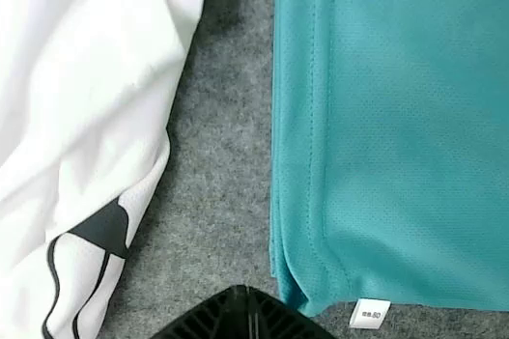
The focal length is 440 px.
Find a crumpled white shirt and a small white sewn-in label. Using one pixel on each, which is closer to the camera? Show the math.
Crumpled white shirt: at (53, 145), depth ≈ 14.1 cm
Small white sewn-in label: at (371, 314), depth ≈ 19.6 cm
Compare the depths: 14.1 < 19.6
Closer: crumpled white shirt
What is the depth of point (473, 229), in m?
0.182
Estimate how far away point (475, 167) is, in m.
0.174
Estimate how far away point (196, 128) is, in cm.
17.3
